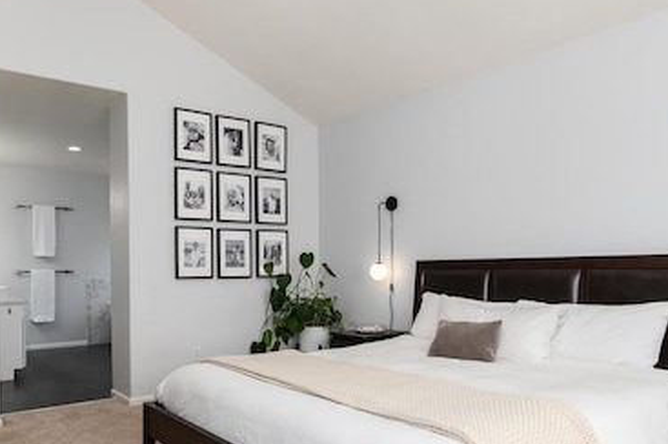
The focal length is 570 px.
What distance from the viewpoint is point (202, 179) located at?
16.4 ft

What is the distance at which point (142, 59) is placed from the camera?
474 cm

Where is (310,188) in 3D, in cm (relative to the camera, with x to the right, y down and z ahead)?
(-25, -32, 581)

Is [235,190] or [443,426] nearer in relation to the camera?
[443,426]

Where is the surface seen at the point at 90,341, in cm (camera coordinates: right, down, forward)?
(-365, 178, 818)

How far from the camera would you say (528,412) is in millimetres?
1984

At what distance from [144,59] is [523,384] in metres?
3.87

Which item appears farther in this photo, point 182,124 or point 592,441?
point 182,124

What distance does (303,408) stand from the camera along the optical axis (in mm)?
2211

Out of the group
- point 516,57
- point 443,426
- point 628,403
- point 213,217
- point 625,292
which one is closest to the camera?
point 443,426

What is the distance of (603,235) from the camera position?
3.66 m

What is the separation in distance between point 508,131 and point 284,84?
6.97 feet

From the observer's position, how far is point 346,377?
8.59 ft

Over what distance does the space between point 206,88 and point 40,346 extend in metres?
4.90

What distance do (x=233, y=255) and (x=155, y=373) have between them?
4.11ft

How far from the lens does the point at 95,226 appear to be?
840 centimetres

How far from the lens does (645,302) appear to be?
325cm

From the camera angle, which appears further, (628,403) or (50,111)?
(50,111)

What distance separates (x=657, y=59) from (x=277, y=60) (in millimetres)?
2830

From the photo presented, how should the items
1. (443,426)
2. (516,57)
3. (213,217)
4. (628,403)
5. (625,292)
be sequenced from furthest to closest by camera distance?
(213,217), (516,57), (625,292), (628,403), (443,426)

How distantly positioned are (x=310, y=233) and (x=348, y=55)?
5.99 feet

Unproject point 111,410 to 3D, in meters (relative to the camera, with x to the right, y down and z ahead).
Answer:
(-1.74, 1.48, 4.25)

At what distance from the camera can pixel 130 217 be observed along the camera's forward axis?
14.9ft
